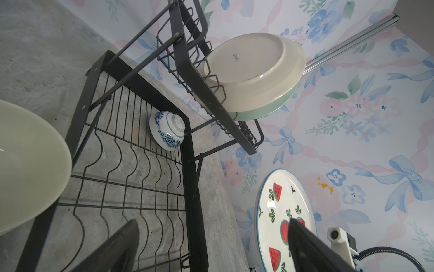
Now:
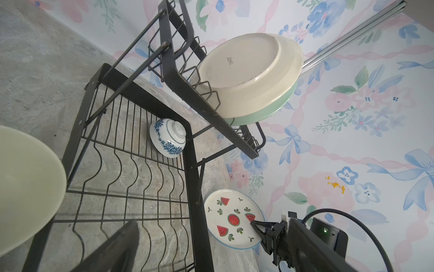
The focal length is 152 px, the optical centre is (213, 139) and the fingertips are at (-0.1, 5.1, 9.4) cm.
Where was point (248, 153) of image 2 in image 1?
[247, 149]
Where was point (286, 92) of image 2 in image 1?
[287, 92]
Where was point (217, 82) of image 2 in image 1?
[222, 77]
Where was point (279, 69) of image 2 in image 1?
[282, 69]
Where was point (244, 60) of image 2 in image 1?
[249, 58]
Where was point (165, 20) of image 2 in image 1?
[176, 12]
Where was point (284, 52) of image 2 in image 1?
[288, 53]
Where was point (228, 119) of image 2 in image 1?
[232, 113]
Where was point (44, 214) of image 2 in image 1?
[47, 197]
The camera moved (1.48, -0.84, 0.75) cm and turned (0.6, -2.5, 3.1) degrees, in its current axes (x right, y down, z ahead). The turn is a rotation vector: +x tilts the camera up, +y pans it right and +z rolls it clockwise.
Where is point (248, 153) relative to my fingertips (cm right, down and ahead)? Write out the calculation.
In image 1: (247, 149)
Lens distortion: small
Without the rotation = (247, 149) rotated by (-0.6, 2.5, -3.1) degrees = (255, 149)
Disparity in x = 255 − 248 = 7 px, too small to triangulate
Estimated depth ≈ 31.5 cm
Right of the camera ≈ 7.2 cm
Down from the camera ≈ 2.6 cm
From the fingertips = (right, down, depth) − fingertips = (7.2, 2.6, 31.5) − (-0.1, 5.1, 9.4) = (7.3, -2.5, 22.1) cm
Is that point where the fingertips would close? no
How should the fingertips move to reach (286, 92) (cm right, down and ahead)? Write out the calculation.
In image 1: (287, 92)
Lens distortion: small
Without the rotation = (287, 92) rotated by (-0.6, 2.5, -3.1) degrees = (292, 89)
Disparity in x = 292 − 286 = 6 px, too small to triangulate
Estimated depth ≈ 20.4 cm
Right of the camera ≈ 9.8 cm
Down from the camera ≈ -5.9 cm
From the fingertips = (right, down, depth) − fingertips = (9.8, -5.9, 20.4) − (-0.1, 5.1, 9.4) = (9.9, -11.0, 11.0) cm
Is that point where the fingertips would close? no
